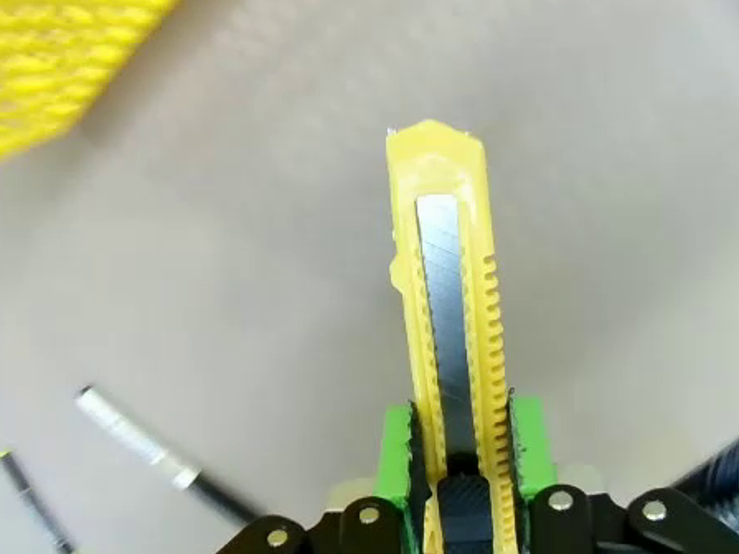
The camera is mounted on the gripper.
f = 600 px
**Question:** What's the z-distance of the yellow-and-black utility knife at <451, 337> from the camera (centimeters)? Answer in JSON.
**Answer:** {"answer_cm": 13.1}

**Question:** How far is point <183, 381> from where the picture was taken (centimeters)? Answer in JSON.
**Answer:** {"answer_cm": 32.4}

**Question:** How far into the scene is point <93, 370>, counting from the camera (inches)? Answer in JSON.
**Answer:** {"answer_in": 13.2}

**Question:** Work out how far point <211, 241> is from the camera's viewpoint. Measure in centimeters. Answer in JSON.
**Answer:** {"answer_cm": 29.3}

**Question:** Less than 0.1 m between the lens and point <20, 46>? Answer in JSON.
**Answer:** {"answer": false}

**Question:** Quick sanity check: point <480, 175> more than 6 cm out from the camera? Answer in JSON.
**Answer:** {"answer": true}

